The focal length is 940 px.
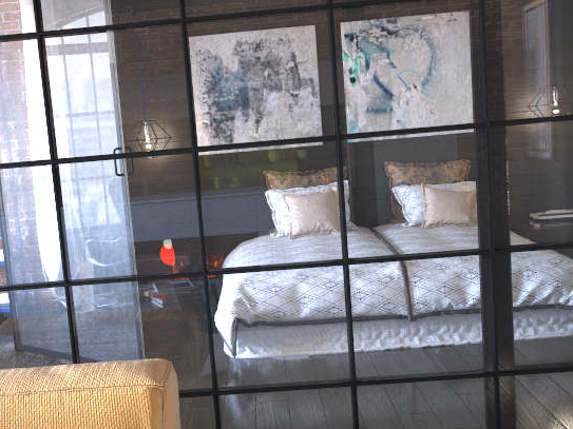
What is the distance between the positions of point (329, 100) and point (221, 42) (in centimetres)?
36

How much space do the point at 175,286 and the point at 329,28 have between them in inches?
34.9

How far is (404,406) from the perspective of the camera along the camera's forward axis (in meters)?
2.89

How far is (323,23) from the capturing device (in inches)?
110

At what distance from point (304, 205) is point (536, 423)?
38.6 inches

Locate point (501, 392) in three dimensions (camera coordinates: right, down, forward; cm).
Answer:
(66, 55, 289)

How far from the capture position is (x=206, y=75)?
9.14 feet

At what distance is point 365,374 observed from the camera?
9.44 ft

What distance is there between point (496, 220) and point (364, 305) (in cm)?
46

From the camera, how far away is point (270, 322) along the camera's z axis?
2854 millimetres

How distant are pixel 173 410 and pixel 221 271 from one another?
0.56 m

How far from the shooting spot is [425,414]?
9.49ft

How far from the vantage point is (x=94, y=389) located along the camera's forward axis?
232 cm

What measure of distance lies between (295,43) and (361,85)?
23 centimetres

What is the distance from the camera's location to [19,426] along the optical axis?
7.48 feet

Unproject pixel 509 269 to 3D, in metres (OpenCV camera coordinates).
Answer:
(0.66, 0.17, 2.86)

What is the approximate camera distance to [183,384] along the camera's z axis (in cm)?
286

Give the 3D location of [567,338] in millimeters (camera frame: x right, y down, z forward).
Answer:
(844, 378, 2882)
